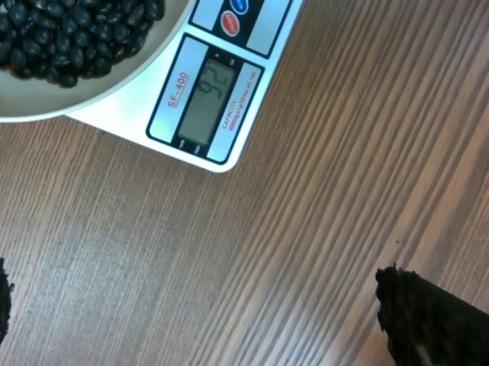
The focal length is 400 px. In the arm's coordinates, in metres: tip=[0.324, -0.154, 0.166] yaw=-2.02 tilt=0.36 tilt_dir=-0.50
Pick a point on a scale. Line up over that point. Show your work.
Scale: pixel (184, 109)
Going straight down, the gripper lands at: (198, 171)
Error right in the image ≈ -0.009 m
Error up in the image ≈ 0.042 m
Image right, in the arm's axes = (cos(yaw), sin(yaw)) = (cos(-2.02), sin(-2.02)) = (-0.434, -0.901)
Image up, in the arm's axes = (-sin(yaw), cos(yaw)) = (0.901, -0.434)
Move = error right × image right + error up × image up = -0.009 × (-0.434, -0.901) + 0.042 × (0.901, -0.434) = (0.042, -0.010) m
New position = tip + move = (0.324, -0.154) + (0.042, -0.010) = (0.366, -0.164) m
Distance to move = √(0.042² + (-0.010)²) = 0.043 m
Lined up before the move (within 0.02 m)? 0.043 ≥ 0.02, so no
